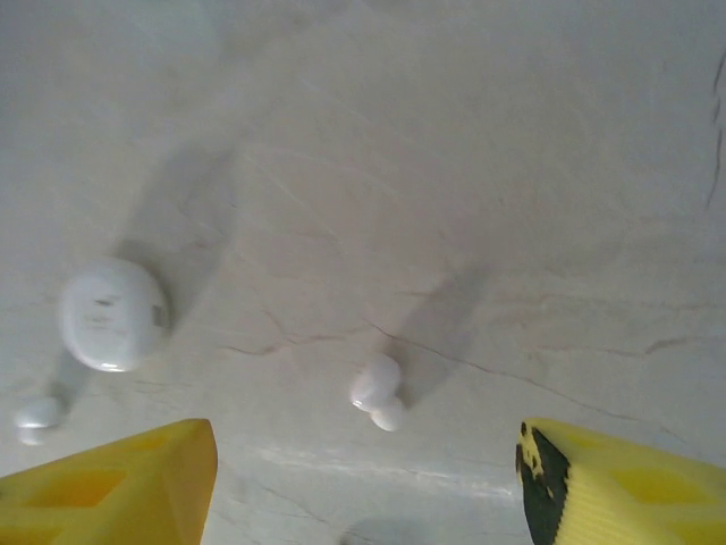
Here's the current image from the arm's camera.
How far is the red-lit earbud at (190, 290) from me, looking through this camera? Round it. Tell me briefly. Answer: This photo doesn't show any red-lit earbud.
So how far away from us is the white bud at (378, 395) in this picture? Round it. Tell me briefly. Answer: In camera coordinates, the white bud at (378, 395) has a depth of 0.17 metres.
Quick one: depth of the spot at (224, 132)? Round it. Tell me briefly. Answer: The depth of the spot at (224, 132) is 0.19 metres.
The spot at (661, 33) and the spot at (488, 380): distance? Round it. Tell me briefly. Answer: Measured point to point, the spot at (661, 33) and the spot at (488, 380) are 0.12 metres apart.
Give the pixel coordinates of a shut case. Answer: (111, 313)
